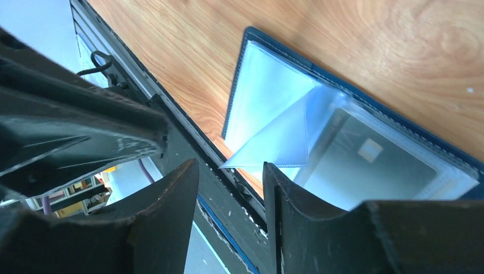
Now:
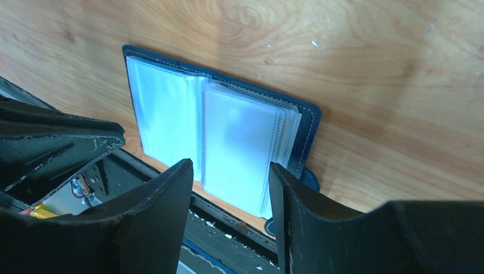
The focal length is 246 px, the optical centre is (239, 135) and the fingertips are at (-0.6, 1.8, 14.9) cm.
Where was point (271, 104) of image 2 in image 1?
[434, 155]
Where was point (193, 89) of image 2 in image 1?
[321, 100]
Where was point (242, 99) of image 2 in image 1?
[392, 137]
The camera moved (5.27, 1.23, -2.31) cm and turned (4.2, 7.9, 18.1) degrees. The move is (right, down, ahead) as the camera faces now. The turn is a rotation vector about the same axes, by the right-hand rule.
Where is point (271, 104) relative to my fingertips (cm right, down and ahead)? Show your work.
In image 1: (434, 155)
Lens distortion: small
Corrected for the turn = (434, 155) rotated by (-4.2, -7.9, -18.1) degrees = (384, 119)
Parallax in x = 384 - 271 = 113 px
Pixels from centre = 384 - 239 = 145 px
Depth = (focal length * move right - pixels from centre * move ahead) / parallax = (246 * 5.27 - 145 * (-2.31)) / 113 = (1296.42 - (-334.95)) / 113 = 1631.37 / 113 = 14.4 cm
Right of the camera = (x - centre x) * depth / focal length = (271 - 239) * 14.4 / 246 = 1.9 cm
Down from the camera = (y - centre y) * depth / focal length = (104 - 135) * 14.4 / 246 = -1.8 cm
From the fingertips = (right, down, depth) - fingertips = (1.9, -1.8, 14.4) - (-0.6, 1.8, 14.9) = (2.5, -3.6, -0.5) cm
Would the fingertips close on that exact spot? no
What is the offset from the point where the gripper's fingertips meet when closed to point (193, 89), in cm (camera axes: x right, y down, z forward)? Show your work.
In image 1: (321, 100)
Lens distortion: small
Corrected for the turn = (321, 100) rotated by (-4.2, -7.9, -18.1) degrees = (273, 101)
Parallax in x = 273 - 193 = 80 px
Pixels from centre = 273 - 239 = 34 px
Depth = (focal length * move right - pixels from centre * move ahead) / parallax = (246 * 5.27 - 34 * (-2.31)) / 80 = (1296.42 - (-78.54)) / 80 = 1374.96 / 80 = 17.2 cm
Right of the camera = (x - centre x) * depth / focal length = (193 - 239) * 17.2 / 246 = -3.2 cm
Down from the camera = (y - centre y) * depth / focal length = (89 - 135) * 17.2 / 246 = -3.2 cm
From the fingertips = (right, down, depth) - fingertips = (-3.2, -3.2, 17.2) - (-0.6, 1.8, 14.9) = (-2.6, -5.0, 2.3) cm
Would the fingertips close on that exact spot? no
